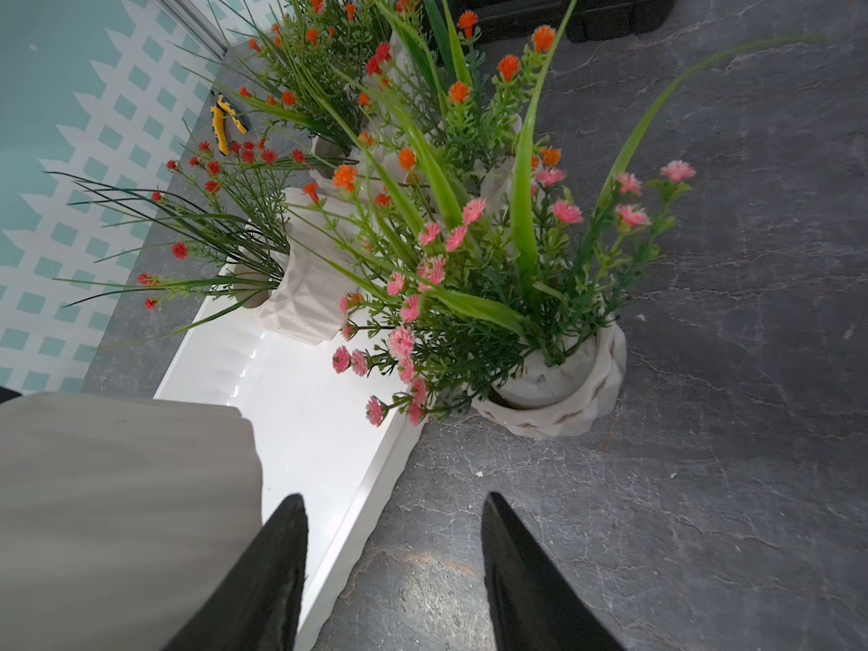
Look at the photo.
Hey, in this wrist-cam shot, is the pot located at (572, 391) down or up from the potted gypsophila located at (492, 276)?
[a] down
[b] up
a
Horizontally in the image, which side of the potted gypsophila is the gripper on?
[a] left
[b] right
a
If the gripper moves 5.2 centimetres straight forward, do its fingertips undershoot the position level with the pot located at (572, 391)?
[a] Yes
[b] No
a
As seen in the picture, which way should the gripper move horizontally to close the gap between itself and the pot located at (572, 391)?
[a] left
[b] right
b
